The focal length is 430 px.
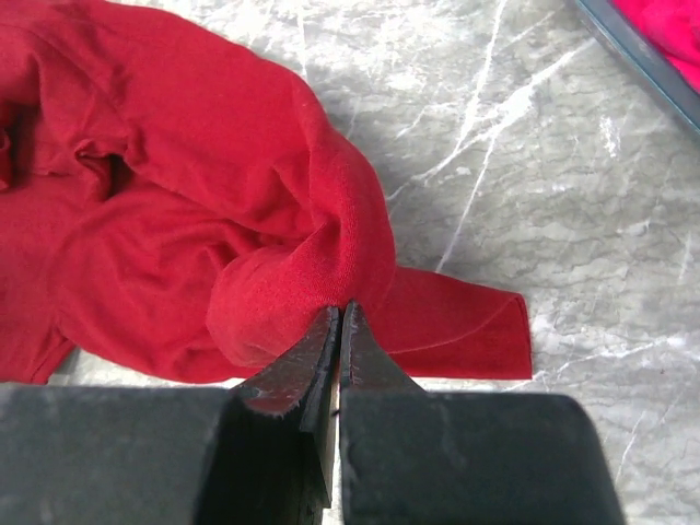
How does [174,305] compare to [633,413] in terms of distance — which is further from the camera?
[174,305]

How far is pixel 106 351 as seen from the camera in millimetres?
349

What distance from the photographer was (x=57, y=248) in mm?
388

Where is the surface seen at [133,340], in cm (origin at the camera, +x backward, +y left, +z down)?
(-34.4, 18.1, 6.5)

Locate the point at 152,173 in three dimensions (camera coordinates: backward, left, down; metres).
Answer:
(-0.339, 0.163, -0.069)

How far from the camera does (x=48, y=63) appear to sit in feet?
1.141

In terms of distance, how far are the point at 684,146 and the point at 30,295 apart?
518 millimetres

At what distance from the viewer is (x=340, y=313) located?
0.137 meters

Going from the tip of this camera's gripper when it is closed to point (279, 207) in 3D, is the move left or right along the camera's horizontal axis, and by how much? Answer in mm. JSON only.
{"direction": "left", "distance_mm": 51}

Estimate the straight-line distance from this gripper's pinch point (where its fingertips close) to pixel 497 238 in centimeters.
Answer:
15.6

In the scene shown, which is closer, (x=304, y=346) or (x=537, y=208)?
(x=304, y=346)

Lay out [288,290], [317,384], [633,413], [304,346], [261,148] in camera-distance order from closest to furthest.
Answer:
[317,384] < [304,346] < [288,290] < [633,413] < [261,148]

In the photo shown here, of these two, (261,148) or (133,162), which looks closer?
(261,148)

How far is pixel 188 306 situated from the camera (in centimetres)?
33.1

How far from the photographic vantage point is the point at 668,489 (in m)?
0.235

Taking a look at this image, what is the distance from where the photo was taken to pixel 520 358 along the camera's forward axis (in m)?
0.259

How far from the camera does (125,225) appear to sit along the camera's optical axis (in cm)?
35.7

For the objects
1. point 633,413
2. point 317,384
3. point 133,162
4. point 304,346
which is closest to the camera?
point 317,384

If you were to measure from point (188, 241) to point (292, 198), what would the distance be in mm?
95

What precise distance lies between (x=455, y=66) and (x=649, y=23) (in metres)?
0.119

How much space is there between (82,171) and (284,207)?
19.3 cm

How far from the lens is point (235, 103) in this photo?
1.071ft

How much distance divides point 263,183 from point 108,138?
148 millimetres

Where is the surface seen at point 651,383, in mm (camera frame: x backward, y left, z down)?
(-240, -165, 69)

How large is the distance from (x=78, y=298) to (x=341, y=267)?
0.314m

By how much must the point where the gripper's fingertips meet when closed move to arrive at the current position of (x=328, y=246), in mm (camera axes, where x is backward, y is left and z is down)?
(-23, 7, -24)

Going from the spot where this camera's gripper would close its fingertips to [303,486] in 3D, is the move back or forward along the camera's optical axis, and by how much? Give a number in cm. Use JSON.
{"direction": "back", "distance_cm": 8.4}
